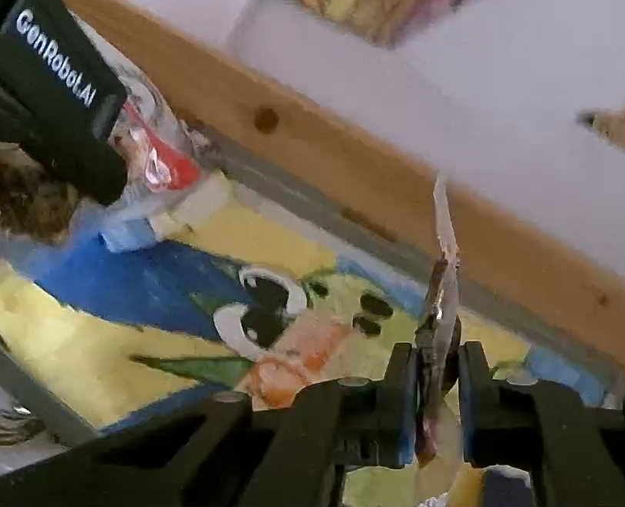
Q: How far is pixel x=368, y=35 from me, looking through this camera? Reply in plain English.
A: About 17.8 inches from the camera.
Q: Say which is nearer to the lens: pixel x=306, y=225 or pixel x=322, y=333. Reply in plain English.
A: Pixel x=322, y=333 is closest.
Q: hey which is further back, pixel x=453, y=193 or pixel x=99, y=282
Reply in plain English.
A: Pixel x=453, y=193, it's more distant.
Q: Can you tell if pixel x=212, y=290 is more than 11 inches away from the camera?
A: Yes
Q: How far into the scene is pixel x=195, y=53, counting from the camera? Reply in plain English.
A: Approximately 17.1 inches.
Q: Work out how far pixel x=195, y=53 is from pixel x=453, y=193. Reply in plain English.
A: Straight line: 9.0 inches.
